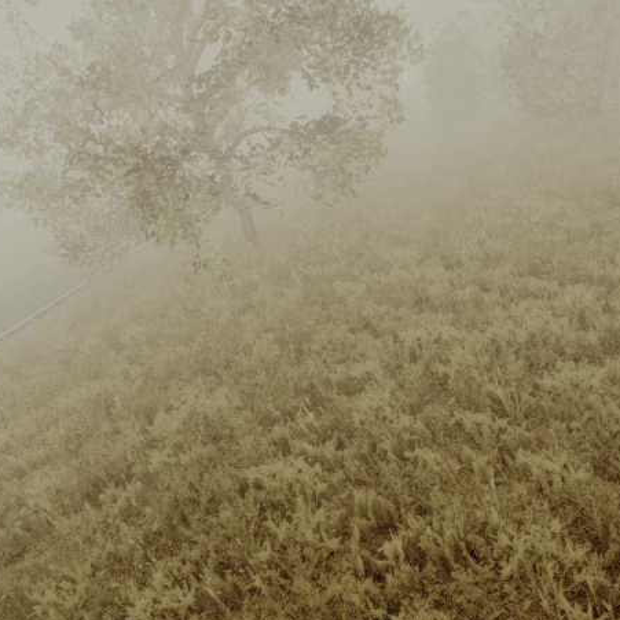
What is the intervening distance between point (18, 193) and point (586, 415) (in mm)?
11342

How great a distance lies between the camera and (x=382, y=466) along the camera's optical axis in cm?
417

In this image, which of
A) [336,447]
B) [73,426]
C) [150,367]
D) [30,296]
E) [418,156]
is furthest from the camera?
[418,156]

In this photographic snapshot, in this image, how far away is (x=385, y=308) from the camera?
7124mm

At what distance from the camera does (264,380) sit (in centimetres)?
558

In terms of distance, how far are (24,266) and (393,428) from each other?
23.8 metres

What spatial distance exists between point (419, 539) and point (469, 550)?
37 centimetres

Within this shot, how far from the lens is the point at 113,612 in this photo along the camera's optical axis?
382 centimetres

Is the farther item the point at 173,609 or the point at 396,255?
the point at 396,255

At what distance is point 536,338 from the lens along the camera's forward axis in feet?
18.0

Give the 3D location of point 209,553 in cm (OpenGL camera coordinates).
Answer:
(-93, -219, -412)

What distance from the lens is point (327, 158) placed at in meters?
9.54

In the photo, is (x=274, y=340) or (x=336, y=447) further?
(x=274, y=340)

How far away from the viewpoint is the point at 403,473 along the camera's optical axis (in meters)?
4.71

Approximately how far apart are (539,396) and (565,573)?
1996mm

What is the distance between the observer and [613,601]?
132 inches

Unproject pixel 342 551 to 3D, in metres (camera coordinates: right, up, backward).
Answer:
(0.25, -2.00, -3.90)

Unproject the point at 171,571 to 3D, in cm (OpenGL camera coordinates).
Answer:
(-132, -243, -423)

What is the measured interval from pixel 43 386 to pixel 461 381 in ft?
21.9

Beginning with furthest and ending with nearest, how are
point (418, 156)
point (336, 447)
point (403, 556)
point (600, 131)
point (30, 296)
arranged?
point (418, 156), point (30, 296), point (600, 131), point (336, 447), point (403, 556)

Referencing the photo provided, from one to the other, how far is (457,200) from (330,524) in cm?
890

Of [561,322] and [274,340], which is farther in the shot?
[274,340]

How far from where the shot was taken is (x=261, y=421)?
576cm
